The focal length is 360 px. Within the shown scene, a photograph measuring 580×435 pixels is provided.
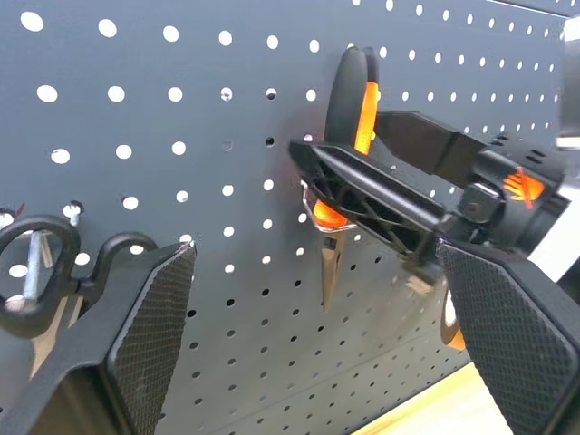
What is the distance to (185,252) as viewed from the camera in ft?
0.314

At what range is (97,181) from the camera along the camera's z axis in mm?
149

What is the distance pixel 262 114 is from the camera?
6.92 inches

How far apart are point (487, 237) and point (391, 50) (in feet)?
0.415

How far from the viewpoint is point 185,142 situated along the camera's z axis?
0.530ft

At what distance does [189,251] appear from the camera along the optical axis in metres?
0.099

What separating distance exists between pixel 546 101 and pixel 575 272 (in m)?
0.250

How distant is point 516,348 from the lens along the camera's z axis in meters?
0.071

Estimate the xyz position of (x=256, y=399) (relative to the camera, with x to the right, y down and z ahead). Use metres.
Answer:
(-0.025, 0.132, 0.259)

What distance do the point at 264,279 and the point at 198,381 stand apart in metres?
0.078

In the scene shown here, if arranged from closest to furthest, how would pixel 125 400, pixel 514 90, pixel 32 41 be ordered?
pixel 125 400, pixel 32 41, pixel 514 90

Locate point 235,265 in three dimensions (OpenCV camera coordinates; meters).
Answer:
(-0.031, 0.026, 0.201)

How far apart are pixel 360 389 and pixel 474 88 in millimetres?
271

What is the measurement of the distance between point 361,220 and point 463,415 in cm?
33.4

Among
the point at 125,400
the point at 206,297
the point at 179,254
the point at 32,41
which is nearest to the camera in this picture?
the point at 125,400

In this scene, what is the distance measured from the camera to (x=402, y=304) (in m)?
0.313

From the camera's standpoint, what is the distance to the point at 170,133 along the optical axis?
6.19 inches

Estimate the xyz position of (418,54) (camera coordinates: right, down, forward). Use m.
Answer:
(0.077, -0.100, 0.214)

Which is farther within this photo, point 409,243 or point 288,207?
point 288,207

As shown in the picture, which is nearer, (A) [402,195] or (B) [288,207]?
(A) [402,195]

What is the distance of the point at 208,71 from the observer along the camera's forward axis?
0.156 m

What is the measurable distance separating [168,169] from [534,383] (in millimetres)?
149
